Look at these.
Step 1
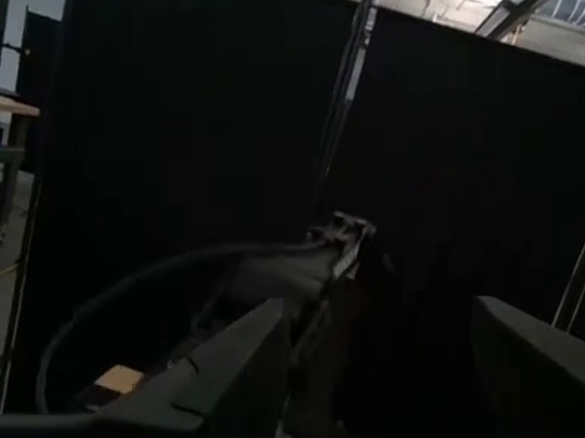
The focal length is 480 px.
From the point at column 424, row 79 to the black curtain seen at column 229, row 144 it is 0.58 m.
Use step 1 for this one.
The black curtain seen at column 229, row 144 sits 1.40 m from the camera.
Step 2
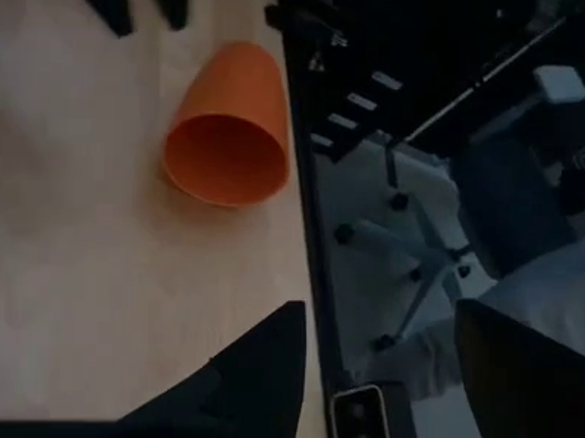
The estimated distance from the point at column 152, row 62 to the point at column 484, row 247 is 1.13 m.
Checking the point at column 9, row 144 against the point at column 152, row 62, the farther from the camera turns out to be the point at column 152, row 62.
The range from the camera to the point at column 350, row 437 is 0.28 m.
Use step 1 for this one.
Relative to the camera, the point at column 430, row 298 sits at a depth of 1.36 m.
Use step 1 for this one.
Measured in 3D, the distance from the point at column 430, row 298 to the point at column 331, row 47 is 0.77 m.
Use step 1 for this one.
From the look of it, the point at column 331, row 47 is 1.33 m from the camera.
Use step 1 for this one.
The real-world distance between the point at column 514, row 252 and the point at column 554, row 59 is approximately 0.54 m.
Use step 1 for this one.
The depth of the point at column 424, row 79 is 1.30 m.
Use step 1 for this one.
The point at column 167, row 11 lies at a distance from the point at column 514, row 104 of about 1.01 m.
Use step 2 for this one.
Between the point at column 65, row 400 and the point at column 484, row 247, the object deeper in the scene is the point at column 484, row 247.
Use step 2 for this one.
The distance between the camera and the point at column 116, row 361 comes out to 0.25 m.
